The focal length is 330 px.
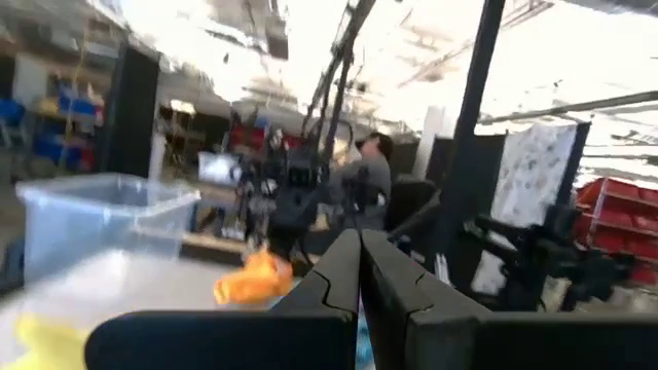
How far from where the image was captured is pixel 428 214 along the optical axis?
769 mm

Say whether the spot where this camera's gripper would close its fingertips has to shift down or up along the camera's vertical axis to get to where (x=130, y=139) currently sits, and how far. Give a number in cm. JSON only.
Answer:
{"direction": "up", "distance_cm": 51.0}

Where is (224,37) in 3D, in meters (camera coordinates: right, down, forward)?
(-1.529, -2.159, 4.746)

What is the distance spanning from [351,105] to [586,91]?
294.7 centimetres

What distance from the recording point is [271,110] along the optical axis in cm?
489.4

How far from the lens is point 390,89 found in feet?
16.293

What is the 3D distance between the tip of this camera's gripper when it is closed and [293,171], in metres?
0.513

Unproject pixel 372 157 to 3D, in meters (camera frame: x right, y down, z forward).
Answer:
(0.249, -0.183, 2.016)

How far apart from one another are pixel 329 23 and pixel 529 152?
259.6cm

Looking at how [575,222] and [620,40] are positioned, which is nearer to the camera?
[575,222]

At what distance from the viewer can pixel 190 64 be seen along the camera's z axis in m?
4.804

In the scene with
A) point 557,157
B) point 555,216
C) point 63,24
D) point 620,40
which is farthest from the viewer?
point 63,24

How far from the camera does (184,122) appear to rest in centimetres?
483.2

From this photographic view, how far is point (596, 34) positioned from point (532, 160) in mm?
1552

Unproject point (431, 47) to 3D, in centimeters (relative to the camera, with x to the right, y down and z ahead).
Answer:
(123.8, -173.9, 410.7)

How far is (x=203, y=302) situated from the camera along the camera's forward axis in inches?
21.86

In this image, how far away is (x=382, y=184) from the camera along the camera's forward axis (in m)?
1.759

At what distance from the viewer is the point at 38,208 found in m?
0.455

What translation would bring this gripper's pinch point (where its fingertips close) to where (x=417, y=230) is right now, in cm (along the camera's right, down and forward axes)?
(19.1, 8.0, 66.4)

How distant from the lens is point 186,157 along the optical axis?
487.8cm

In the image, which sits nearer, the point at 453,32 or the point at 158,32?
the point at 453,32

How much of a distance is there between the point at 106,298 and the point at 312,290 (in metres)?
0.557

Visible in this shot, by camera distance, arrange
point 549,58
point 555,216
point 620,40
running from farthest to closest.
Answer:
point 549,58 → point 620,40 → point 555,216

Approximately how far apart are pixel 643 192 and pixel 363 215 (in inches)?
137.44

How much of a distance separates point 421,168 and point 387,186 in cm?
266.1

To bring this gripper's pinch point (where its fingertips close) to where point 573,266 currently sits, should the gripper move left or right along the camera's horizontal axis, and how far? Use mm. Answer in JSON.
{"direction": "right", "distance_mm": 449}
